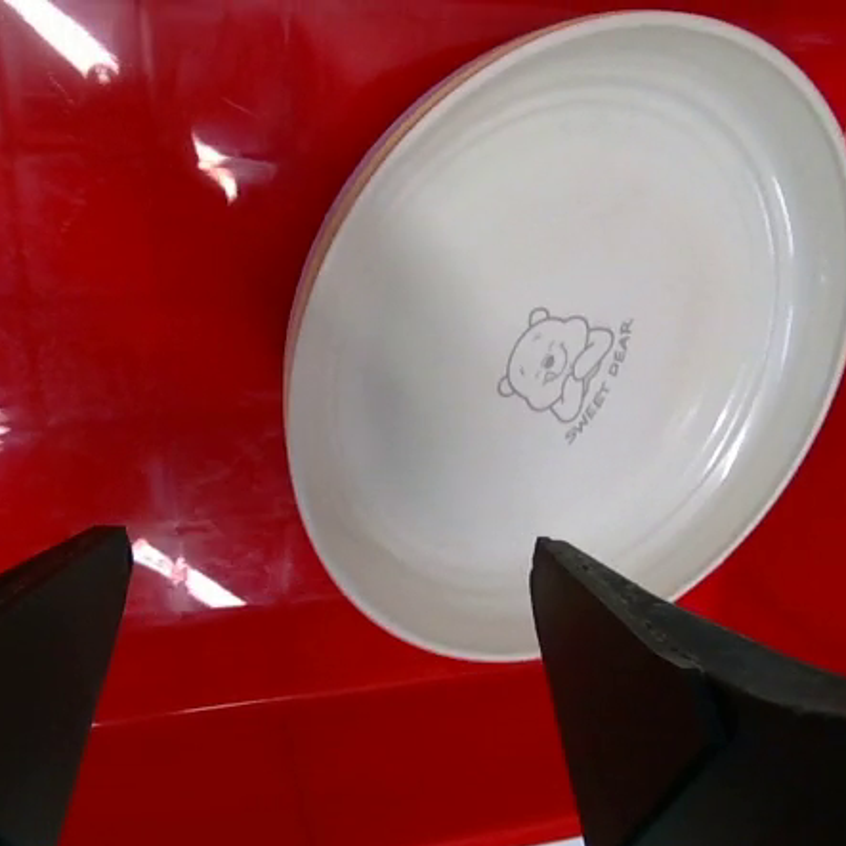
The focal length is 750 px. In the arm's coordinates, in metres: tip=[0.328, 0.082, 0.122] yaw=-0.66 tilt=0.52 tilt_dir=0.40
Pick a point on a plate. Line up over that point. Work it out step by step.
Plate: pixel (573, 316)
Spot straight below the gripper: (247, 380)
Error right in the image ≈ 0.100 m
Error up in the image ≈ 0.023 m
Image right, in the arm's axes = (cos(yaw), sin(yaw)) = (cos(-0.66), sin(-0.66)) = (0.790, -0.613)
Image up, in the arm's axes = (-sin(yaw), cos(yaw)) = (0.613, 0.790)
Move = error right · image right + error up · image up = 0.100 · (0.790, -0.613) + 0.023 · (0.613, 0.790) = (0.093, -0.043) m
Goal = tip + move = (0.328, 0.082) + (0.093, -0.043) = (0.421, 0.039) m
Distance to move = √(0.093² + (-0.043)²) = 0.102 m
Lined up before the move (within 0.02 m)? 0.102 ≥ 0.02, so no
